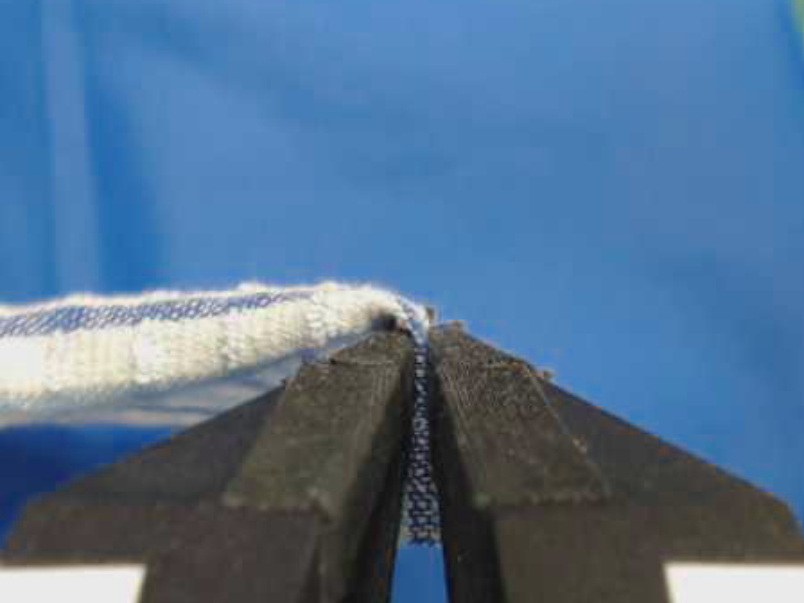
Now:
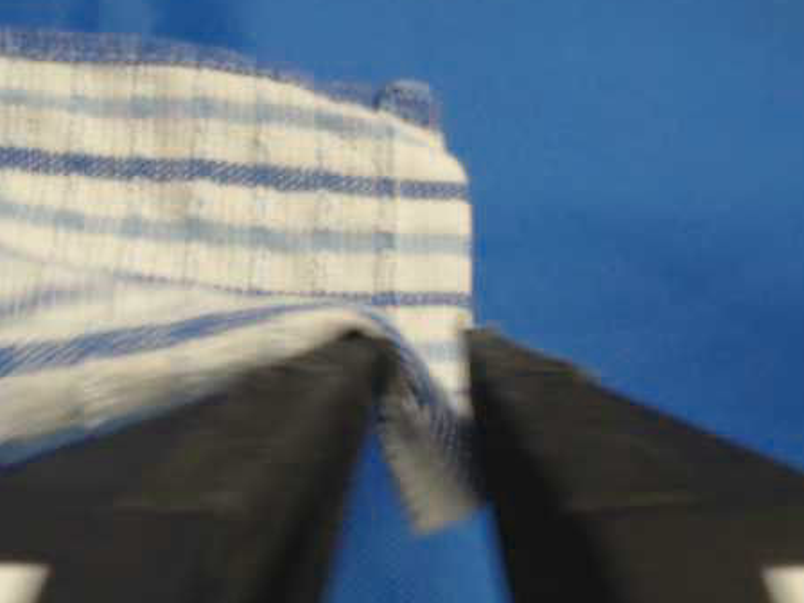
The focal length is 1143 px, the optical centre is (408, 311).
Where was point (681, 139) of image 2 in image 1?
hidden
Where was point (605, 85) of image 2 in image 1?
hidden
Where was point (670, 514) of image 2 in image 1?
on the gripper
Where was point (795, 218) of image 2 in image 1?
hidden
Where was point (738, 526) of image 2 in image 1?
on the gripper
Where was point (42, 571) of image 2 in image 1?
on the gripper
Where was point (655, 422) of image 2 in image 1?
on the gripper
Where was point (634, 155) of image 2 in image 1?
hidden
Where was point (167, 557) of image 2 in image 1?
on the gripper
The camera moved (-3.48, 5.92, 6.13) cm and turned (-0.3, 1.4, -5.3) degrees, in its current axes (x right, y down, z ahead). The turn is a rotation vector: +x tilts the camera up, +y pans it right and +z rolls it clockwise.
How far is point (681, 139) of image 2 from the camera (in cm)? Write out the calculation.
In image 1: hidden, so can't triangulate
Estimated depth ≈ 25.1 cm
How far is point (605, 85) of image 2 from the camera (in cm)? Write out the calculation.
In image 1: hidden, so can't triangulate
Estimated depth ≈ 25.4 cm
